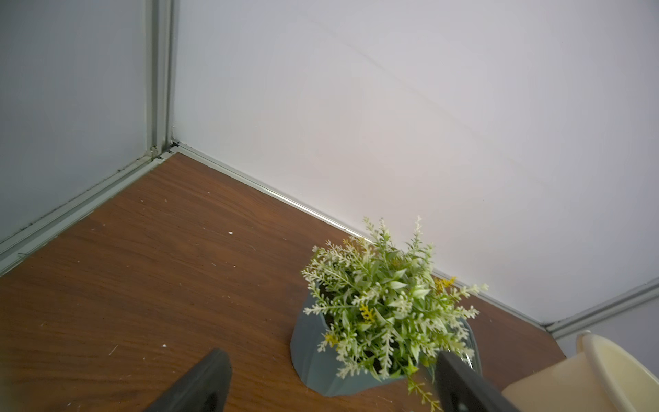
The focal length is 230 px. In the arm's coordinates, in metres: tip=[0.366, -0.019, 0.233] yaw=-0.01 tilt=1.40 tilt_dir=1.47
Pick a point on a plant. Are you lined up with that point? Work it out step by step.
Plant: at (392, 313)
Where the gripper would land if lowered vertically: below the image
Gap right in the image: about 0.085 m
Gap up in the image: about 0.068 m
Image right, in the arm's axes = (cos(yaw), sin(yaw)) = (cos(-0.01), sin(-0.01)) = (1.000, -0.010)
Image up, in the arm's axes = (-sin(yaw), cos(yaw)) = (0.010, 1.000)
Move = gap right * image right + gap up * image up = 0.085 * (1.000, -0.010) + 0.068 * (0.010, 1.000) = (0.086, 0.067) m
Goal = tip + move = (0.366, -0.019) + (0.086, 0.067) = (0.452, 0.048) m
Length of the move = sqrt(0.086^2 + 0.067^2) = 0.109 m
Lined up (within 0.02 m)? 0.109 >= 0.02, so no
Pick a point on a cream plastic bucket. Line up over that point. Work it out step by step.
Cream plastic bucket: at (600, 381)
Where the gripper would land if lowered vertically: below the image
Gap right in the image: about 0.347 m
Gap up in the image: about 0.055 m
Image right, in the arm's axes = (cos(yaw), sin(yaw)) = (cos(-0.01), sin(-0.01)) = (1.000, -0.010)
Image up, in the arm's axes = (-sin(yaw), cos(yaw)) = (0.010, 1.000)
Move = gap right * image right + gap up * image up = 0.347 * (1.000, -0.010) + 0.055 * (0.010, 1.000) = (0.348, 0.052) m
Goal = tip + move = (0.366, -0.019) + (0.348, 0.052) = (0.714, 0.033) m
Length of the move = sqrt(0.348^2 + 0.052^2) = 0.352 m
Lined up already (within 0.02 m)? 0.352 >= 0.02, so no
